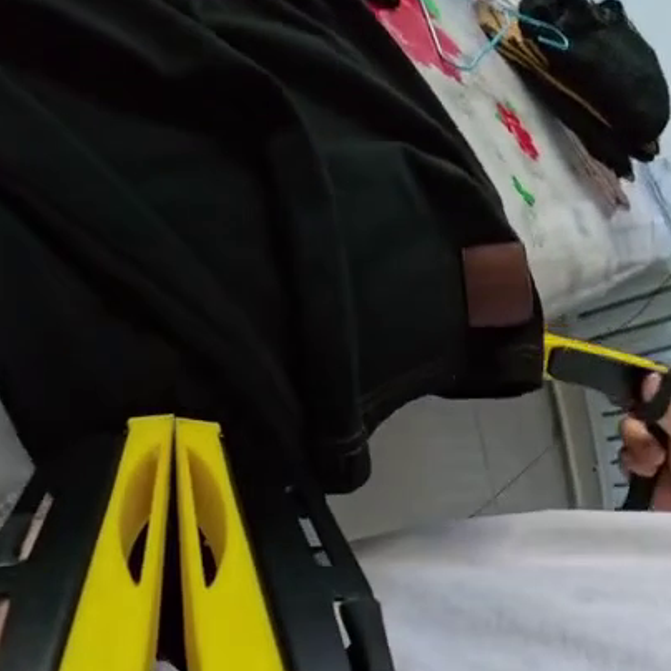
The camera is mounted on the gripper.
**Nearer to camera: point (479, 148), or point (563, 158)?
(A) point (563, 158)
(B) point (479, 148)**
(B) point (479, 148)

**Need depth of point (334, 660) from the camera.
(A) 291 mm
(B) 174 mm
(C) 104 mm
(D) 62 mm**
(D) 62 mm

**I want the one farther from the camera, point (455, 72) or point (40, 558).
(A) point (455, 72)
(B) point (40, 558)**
(A) point (455, 72)

